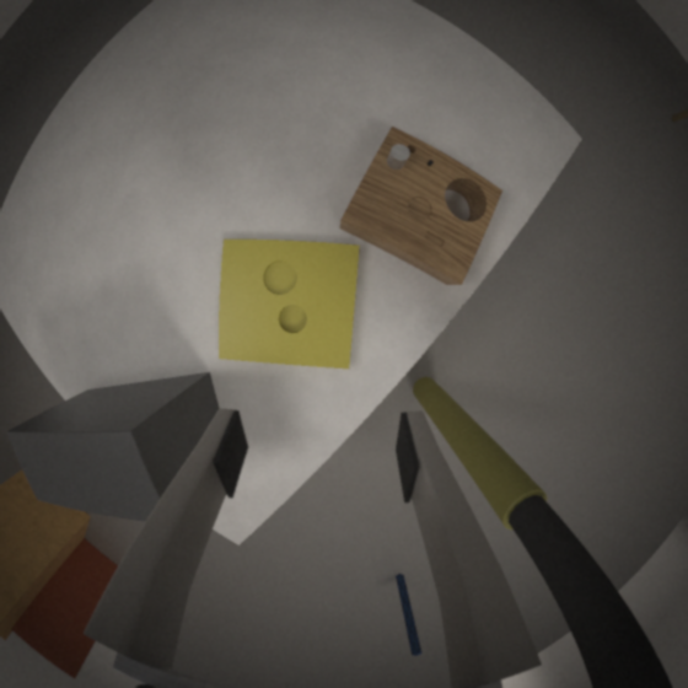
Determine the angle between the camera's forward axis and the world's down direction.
approximately 11°
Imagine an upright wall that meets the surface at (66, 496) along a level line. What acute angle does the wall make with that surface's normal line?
approximately 0°
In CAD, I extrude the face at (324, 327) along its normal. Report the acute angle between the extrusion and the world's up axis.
approximately 0°
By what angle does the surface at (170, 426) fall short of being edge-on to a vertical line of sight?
approximately 0°
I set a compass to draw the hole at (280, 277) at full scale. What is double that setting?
approximately 1.5 inches
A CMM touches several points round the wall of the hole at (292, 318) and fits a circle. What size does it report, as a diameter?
approximately 1.3 inches
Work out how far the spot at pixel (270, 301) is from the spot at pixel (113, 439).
approximately 8.5 inches
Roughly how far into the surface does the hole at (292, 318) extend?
approximately 0.4 inches
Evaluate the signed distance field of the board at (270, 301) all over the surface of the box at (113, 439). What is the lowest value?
approximately 1.1 inches
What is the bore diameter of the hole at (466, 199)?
approximately 2.0 inches
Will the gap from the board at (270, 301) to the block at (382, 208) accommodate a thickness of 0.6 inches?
no
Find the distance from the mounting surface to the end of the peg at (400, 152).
approximately 1.0 inches
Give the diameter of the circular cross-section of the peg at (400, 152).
approximately 0.7 inches
